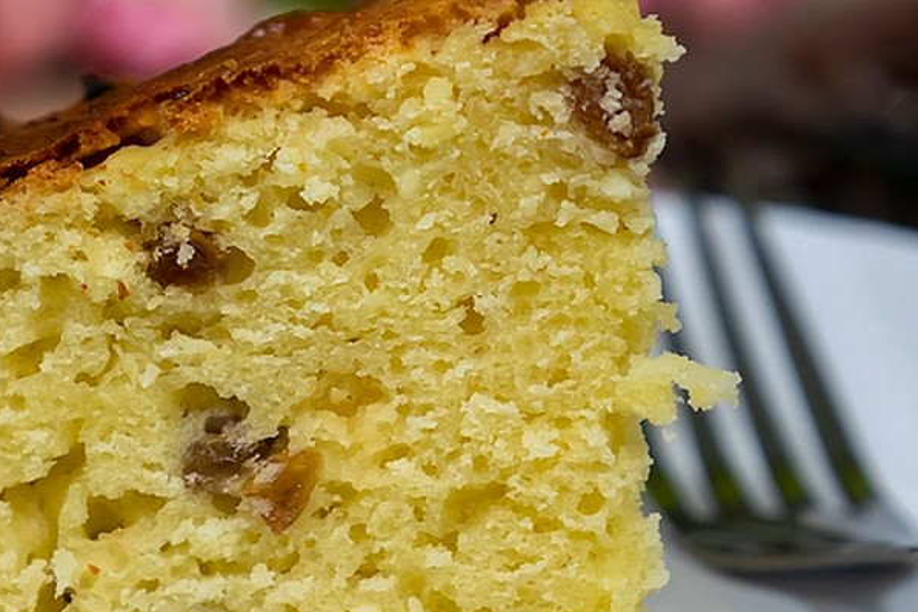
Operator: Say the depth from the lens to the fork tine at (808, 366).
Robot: The distance from the camera to the fork tine at (808, 366) is 26.2 cm.
